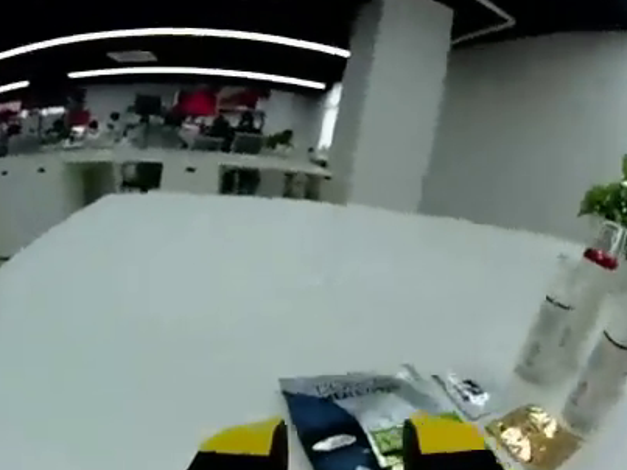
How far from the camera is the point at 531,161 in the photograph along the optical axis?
2.20m

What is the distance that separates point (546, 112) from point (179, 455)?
293.2cm

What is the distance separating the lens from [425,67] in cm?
249.5

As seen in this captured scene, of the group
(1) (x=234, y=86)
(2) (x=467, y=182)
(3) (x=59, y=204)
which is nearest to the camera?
(3) (x=59, y=204)

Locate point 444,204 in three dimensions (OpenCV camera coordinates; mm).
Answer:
(1320, -327, 3171)

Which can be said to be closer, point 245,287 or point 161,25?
point 245,287

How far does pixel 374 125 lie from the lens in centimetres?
260.6

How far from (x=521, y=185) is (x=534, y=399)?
8.610 ft

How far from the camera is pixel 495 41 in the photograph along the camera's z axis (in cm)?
246.8

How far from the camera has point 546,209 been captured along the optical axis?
2.06m

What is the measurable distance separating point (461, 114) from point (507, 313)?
3160mm

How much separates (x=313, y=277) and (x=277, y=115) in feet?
16.28

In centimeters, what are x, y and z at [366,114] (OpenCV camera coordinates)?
(41.9, -99.9, 257.1)

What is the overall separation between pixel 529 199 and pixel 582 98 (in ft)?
3.19

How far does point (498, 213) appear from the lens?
252.1cm

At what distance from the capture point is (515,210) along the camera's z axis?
235.6cm

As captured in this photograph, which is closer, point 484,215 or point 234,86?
point 484,215

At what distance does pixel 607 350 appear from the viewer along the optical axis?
16.4cm

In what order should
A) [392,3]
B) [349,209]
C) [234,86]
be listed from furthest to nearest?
[234,86] > [392,3] > [349,209]

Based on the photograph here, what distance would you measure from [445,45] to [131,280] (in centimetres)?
306.8

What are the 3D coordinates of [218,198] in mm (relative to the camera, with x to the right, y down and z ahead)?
(-254, -100, 857)

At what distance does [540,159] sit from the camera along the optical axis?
2120 mm

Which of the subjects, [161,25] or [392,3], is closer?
[392,3]
